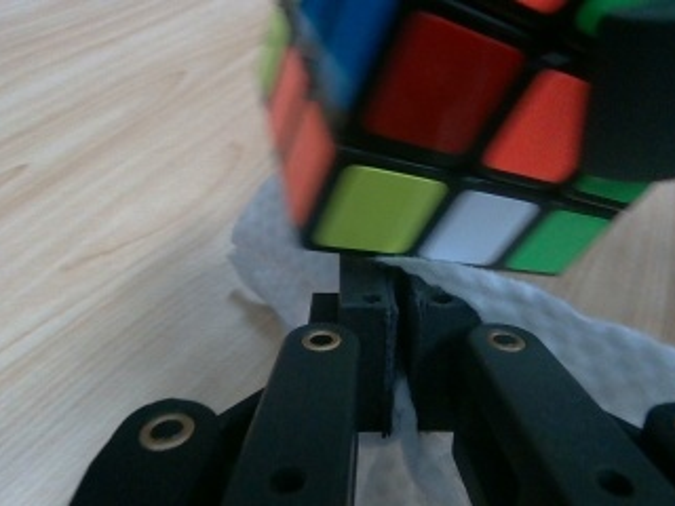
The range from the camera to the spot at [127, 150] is 22 centimeters.
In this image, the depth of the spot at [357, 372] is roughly 7 centimeters.
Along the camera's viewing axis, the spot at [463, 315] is 8 centimeters out.
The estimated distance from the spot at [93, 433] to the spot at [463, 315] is 13 centimeters.
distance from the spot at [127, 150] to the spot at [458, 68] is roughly 21 centimeters
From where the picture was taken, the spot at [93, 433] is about 15 centimeters away.
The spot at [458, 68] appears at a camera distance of 5 centimeters.
